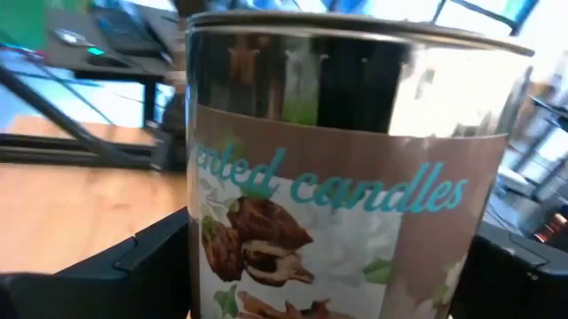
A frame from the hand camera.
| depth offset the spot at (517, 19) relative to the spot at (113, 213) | 2.881 m |
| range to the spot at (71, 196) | 0.520 m |
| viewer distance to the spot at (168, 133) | 0.630 m |
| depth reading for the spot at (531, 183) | 3.093 m |
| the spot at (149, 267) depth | 0.064 m |
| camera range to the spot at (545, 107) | 3.025 m |
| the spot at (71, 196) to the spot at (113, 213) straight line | 0.087 m |
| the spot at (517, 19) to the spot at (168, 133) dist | 4.386 m |
